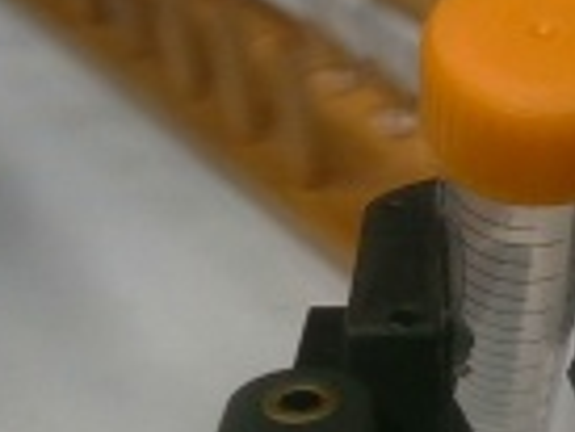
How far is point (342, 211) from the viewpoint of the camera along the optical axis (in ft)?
0.919

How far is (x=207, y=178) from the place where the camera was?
316mm

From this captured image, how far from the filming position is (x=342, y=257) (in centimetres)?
27.4

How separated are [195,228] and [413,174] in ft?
0.237

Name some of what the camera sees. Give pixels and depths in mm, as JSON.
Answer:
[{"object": "tube", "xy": [539, 90], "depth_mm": 59}]

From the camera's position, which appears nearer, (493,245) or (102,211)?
(493,245)

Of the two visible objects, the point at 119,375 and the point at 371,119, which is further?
the point at 371,119

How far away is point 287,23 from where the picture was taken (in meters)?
0.345

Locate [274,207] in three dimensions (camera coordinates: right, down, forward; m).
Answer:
(-0.003, -0.003, 0.292)

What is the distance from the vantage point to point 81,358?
0.273 metres

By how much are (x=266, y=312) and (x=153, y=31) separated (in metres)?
0.118

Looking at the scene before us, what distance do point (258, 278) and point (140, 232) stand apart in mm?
44

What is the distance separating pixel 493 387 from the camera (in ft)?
0.313

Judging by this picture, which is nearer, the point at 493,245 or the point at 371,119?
the point at 493,245

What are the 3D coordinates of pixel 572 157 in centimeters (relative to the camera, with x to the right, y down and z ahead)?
(2.0, -0.4, 6.2)

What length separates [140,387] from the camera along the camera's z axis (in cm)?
26.3

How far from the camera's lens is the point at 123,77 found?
1.090 ft
